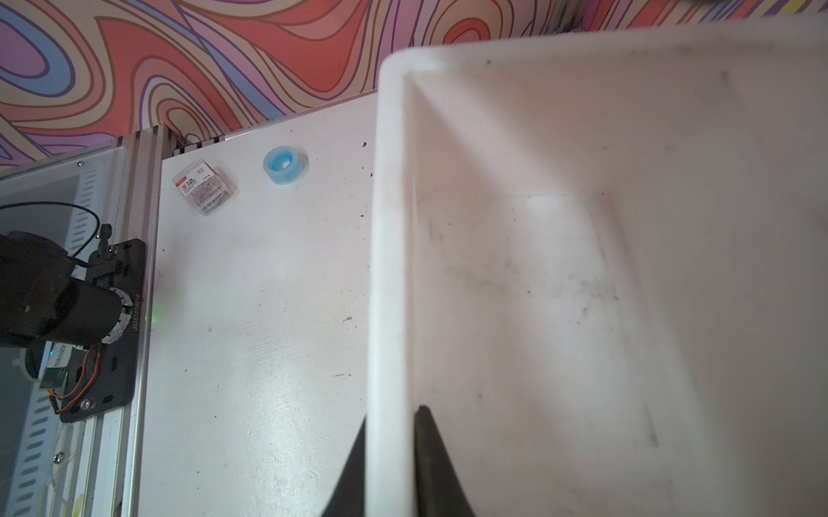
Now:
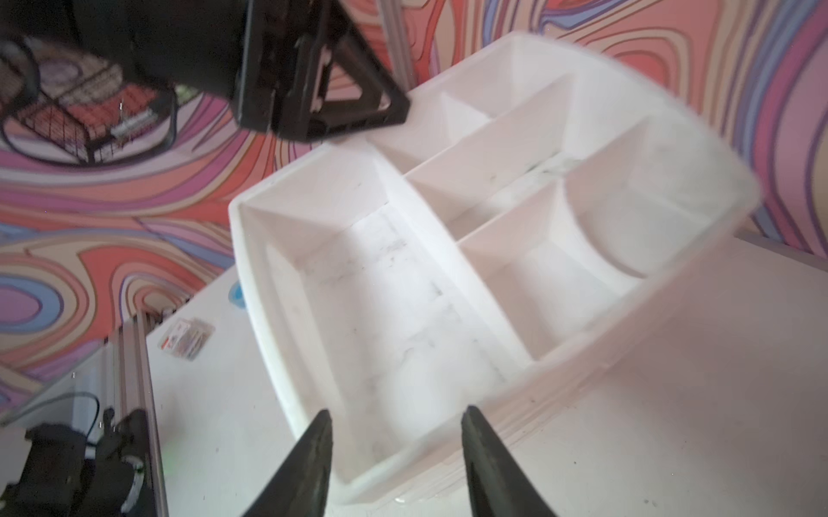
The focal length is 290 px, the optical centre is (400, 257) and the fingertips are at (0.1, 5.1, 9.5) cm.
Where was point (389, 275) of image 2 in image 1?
[570, 337]
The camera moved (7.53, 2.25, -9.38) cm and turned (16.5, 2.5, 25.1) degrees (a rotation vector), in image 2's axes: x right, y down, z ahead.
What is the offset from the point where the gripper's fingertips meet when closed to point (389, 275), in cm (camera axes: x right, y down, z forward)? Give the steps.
Match in image 1: (570, 337)
Lens distortion: small
With the camera's turn undone = (570, 337) rotated by (-16.5, -2.5, -25.1) degrees = (605, 343)
Shift in x = 605 - 389 = 216 px
Pixels from centre = 605 - 400 = 205 px
Depth = (focal length · move right - pixels from centre · move ahead) / shift = (290 · 7.53 - 205 · (-9.38)) / 216 = (2183.7 - (-1922.9)) / 216 = 4106.6 / 216 = 19.0 cm
Right of the camera = (x - centre x) · depth / focal length = (389 - 400) · 19.0 / 290 = -0.7 cm
Down from the camera = (y - centre y) · depth / focal length = (275 - 257) · 19.0 / 290 = 1.2 cm
Offset = (right, down, depth) - fingertips = (-0.7, 1.2, 19.0) - (0.1, 5.1, 9.5) = (-0.8, -3.9, 9.5) cm
Between the fingers? no
